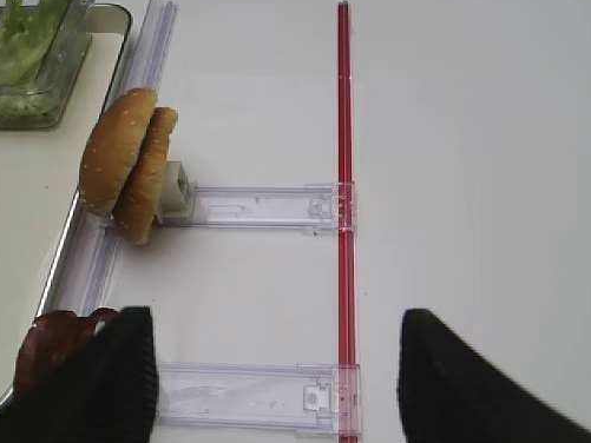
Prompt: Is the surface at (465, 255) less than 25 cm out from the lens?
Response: Nope.

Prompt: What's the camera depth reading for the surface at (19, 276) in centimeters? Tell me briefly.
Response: Roughly 38.2 cm.

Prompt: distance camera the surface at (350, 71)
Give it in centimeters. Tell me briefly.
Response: Roughly 47.8 cm.

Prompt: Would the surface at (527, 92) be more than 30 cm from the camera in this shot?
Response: Yep.

